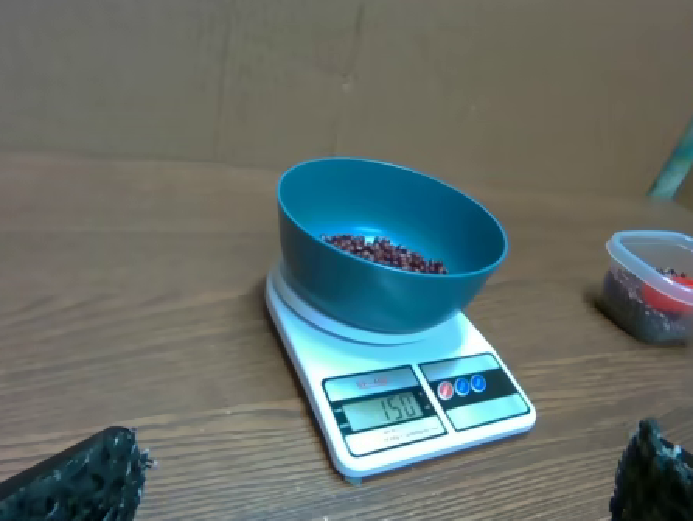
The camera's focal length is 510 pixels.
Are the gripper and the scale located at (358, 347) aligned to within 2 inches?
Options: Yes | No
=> No
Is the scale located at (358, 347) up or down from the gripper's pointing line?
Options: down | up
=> down
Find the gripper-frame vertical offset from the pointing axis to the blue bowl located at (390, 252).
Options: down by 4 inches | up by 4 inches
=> down by 4 inches
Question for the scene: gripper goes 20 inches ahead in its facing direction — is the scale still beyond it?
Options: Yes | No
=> No
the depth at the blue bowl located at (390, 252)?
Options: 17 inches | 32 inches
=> 17 inches
